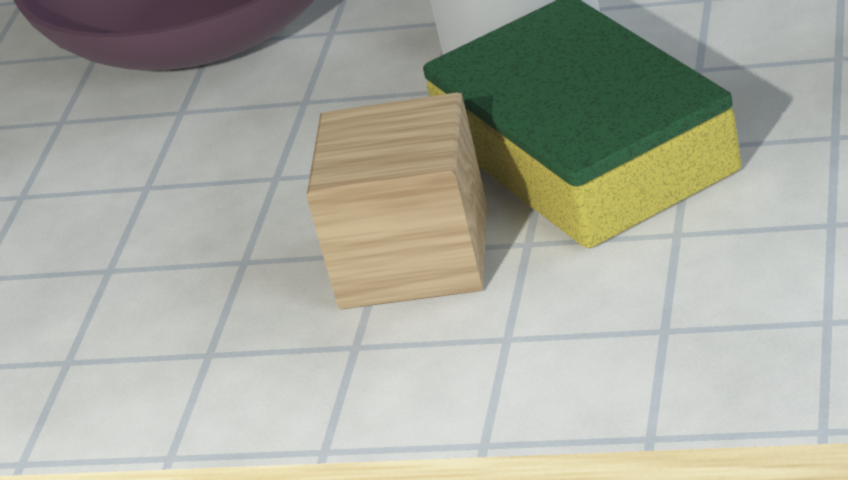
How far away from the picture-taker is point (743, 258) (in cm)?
77.6

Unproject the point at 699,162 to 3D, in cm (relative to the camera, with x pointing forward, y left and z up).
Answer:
(80.4, -9.9, 2.8)

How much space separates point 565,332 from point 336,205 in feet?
0.295

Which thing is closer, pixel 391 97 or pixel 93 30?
pixel 391 97

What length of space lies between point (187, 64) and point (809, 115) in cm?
26.3

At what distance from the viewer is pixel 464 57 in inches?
33.73

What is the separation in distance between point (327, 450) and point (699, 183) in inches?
6.85

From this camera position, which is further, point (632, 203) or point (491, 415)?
point (632, 203)

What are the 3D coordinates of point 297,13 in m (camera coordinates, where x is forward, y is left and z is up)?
(0.942, 0.053, 0.095)

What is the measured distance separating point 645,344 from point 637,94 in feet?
0.353

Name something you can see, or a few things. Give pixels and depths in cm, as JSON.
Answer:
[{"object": "sponge", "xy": [588, 119], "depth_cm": 80.4}]

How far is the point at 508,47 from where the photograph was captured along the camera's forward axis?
0.856 meters

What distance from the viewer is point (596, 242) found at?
0.796m

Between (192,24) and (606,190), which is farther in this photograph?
(192,24)

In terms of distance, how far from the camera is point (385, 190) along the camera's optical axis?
0.766 m

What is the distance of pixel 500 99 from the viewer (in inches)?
32.56

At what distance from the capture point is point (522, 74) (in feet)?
2.750

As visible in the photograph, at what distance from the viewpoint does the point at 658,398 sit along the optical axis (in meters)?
0.725
